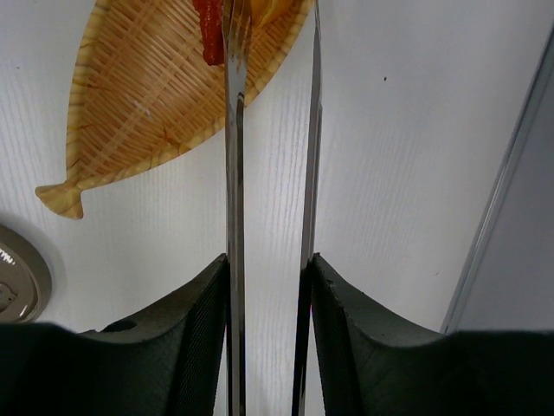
How far is the point at (222, 185) from me, looking through this camera (metres)? Number only. 0.28
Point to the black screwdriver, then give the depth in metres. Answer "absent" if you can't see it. absent
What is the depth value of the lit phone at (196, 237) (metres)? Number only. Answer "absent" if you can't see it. absent
Depth to the point at (130, 277), please. Measure in metres. Number only. 0.30
